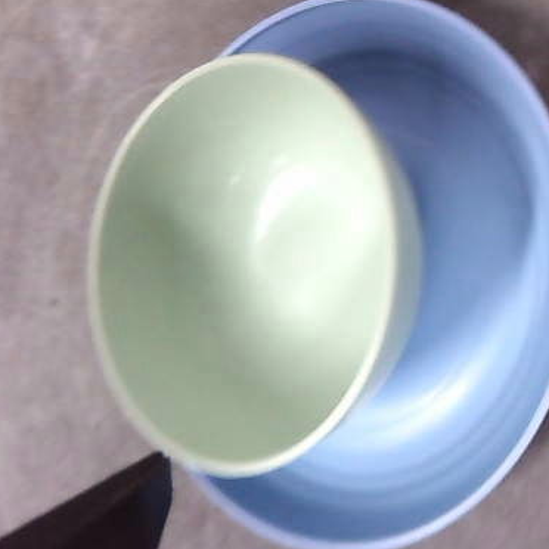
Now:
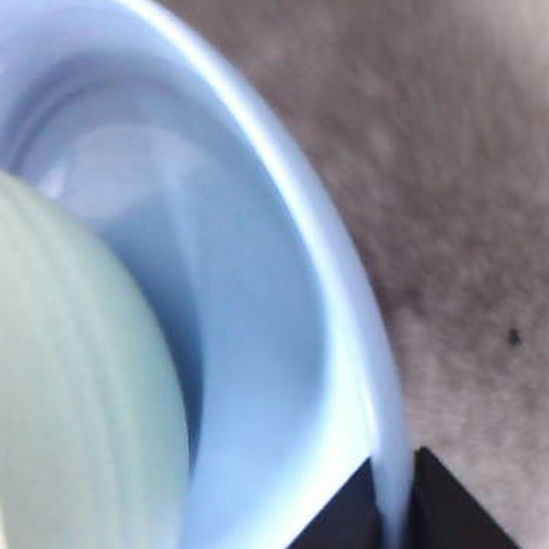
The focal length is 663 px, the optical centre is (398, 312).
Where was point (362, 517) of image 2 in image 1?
on the gripper
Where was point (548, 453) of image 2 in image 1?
out of view
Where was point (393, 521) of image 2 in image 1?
moved
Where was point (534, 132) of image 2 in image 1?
out of view
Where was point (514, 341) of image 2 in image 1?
out of view
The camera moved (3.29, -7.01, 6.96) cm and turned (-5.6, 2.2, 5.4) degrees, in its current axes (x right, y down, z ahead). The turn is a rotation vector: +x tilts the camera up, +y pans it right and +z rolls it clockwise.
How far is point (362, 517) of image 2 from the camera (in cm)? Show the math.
Match in image 1: it moves with the camera, so can't triangulate
Depth by eye ≈ 9.5 cm
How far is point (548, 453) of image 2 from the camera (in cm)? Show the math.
Match in image 1: out of view, so can't triangulate
Depth by eye ≈ 14.8 cm
